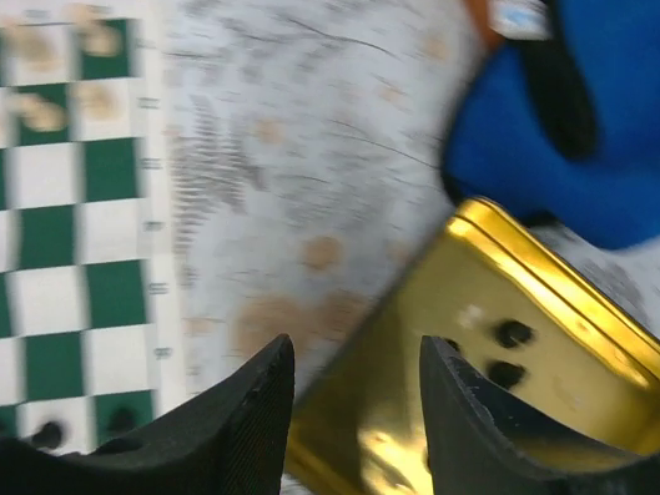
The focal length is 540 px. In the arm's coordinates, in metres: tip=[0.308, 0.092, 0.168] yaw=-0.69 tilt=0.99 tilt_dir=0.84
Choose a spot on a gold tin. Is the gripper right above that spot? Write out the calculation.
Gold tin: pixel (606, 382)
Spot straight below the gripper: (346, 347)
Error right in the image ≈ 0.153 m
Error up in the image ≈ -0.022 m
Image right, in the arm's axes = (cos(yaw), sin(yaw)) = (cos(-0.69), sin(-0.69)) = (0.771, -0.637)
Image up, in the arm's axes = (-sin(yaw), cos(yaw)) = (0.637, 0.771)
Move = error right × image right + error up × image up = 0.153 × (0.771, -0.637) + (-0.022) × (0.637, 0.771) = (0.104, -0.114) m
New position = tip + move = (0.308, 0.092) + (0.104, -0.114) = (0.412, -0.022) m
Distance to move = √(0.104² + (-0.114)²) = 0.154 m
Lined up (within 0.02 m)? 0.154 ≥ 0.02, so no
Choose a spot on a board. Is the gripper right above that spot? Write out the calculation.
Board: pixel (4, 292)
Spot straight below the gripper: (346, 347)
Error right in the image ≈ -0.194 m
Error up in the image ≈ 0.032 m
Image right, in the arm's axes = (cos(yaw), sin(yaw)) = (cos(-0.69), sin(-0.69)) = (0.771, -0.637)
Image up, in the arm's axes = (-sin(yaw), cos(yaw)) = (0.637, 0.771)
Move = error right × image right + error up × image up = -0.194 × (0.771, -0.637) + 0.032 × (0.637, 0.771) = (-0.129, 0.148) m
New position = tip + move = (0.308, 0.092) + (-0.129, 0.148) = (0.179, 0.240) m
Distance to move = √((-0.129)² + 0.148²) = 0.196 m
Lined up (within 0.02 m)? 0.196 ≥ 0.02, so no
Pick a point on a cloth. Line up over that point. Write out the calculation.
Cloth: pixel (654, 130)
Spot straight below the gripper: (346, 347)
Error right in the image ≈ 0.139 m
Error up in the image ≈ 0.097 m
Image right, in the arm's axes = (cos(yaw), sin(yaw)) = (cos(-0.69), sin(-0.69)) = (0.771, -0.637)
Image up, in the arm's axes = (-sin(yaw), cos(yaw)) = (0.637, 0.771)
Move = error right × image right + error up × image up = 0.139 × (0.771, -0.637) + 0.097 × (0.637, 0.771) = (0.169, -0.014) m
New position = tip + move = (0.308, 0.092) + (0.169, -0.014) = (0.477, 0.078) m
Distance to move = √(0.169² + (-0.014)²) = 0.170 m
Lined up already (within 0.02 m)? 0.170 ≥ 0.02, so no
